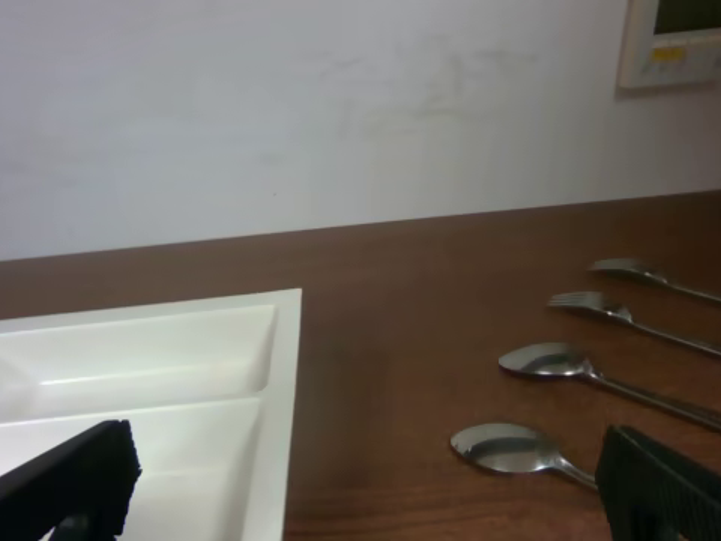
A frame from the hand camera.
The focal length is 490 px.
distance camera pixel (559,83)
Approx. 56.9 centimetres
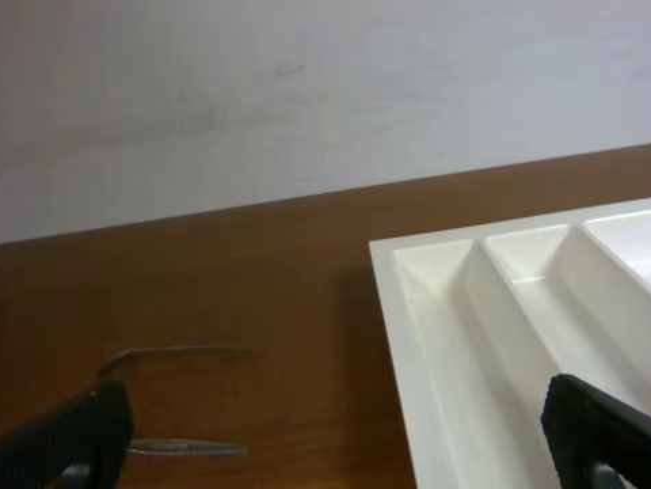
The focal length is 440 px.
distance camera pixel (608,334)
Approx. 33.3 centimetres
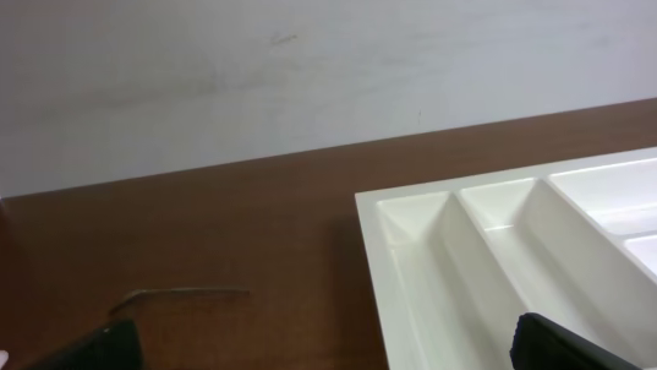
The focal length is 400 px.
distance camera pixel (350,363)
Approx. 29.4 centimetres
